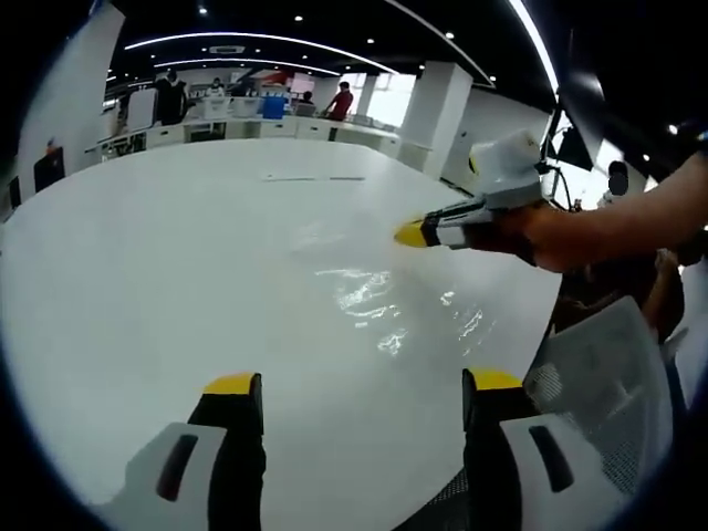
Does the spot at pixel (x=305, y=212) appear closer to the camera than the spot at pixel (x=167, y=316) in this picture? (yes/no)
no
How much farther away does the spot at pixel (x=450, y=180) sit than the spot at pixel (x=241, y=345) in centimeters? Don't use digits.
four hundred thirty-nine centimetres
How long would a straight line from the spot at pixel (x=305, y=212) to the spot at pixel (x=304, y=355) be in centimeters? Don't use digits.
twenty-eight centimetres
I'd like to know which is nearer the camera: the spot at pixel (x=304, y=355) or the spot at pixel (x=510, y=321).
the spot at pixel (x=304, y=355)
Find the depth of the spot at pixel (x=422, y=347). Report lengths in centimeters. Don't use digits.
twenty-three centimetres
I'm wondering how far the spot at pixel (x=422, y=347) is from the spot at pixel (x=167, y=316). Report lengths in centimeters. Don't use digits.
twenty-seven centimetres
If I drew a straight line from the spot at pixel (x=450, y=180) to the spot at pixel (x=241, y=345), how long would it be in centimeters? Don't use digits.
five hundred twenty-four centimetres
